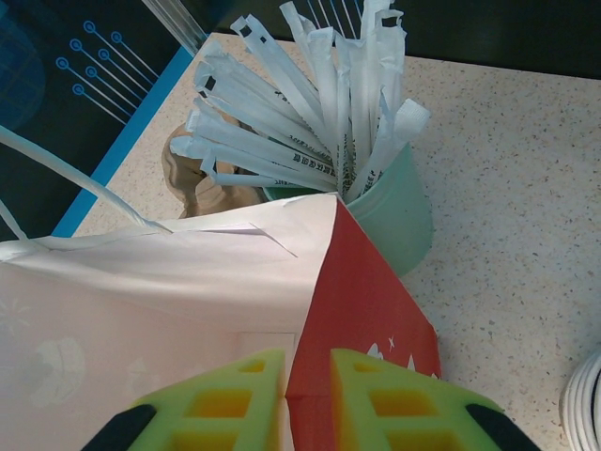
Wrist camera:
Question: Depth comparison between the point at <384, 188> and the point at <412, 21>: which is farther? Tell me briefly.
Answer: It would be the point at <412, 21>.

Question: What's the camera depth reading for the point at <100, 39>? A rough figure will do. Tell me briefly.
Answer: Depth: 24 inches.

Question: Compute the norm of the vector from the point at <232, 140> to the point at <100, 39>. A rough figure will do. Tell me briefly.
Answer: Close to 21 inches.

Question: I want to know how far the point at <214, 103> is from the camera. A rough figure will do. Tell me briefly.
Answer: I'd say 9 inches.

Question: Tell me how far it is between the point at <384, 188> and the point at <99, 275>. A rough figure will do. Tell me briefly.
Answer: About 7 inches apart.

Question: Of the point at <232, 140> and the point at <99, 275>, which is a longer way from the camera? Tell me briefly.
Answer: The point at <232, 140> is more distant.

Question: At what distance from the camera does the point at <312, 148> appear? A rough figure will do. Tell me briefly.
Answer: Somewhere near 11 inches.

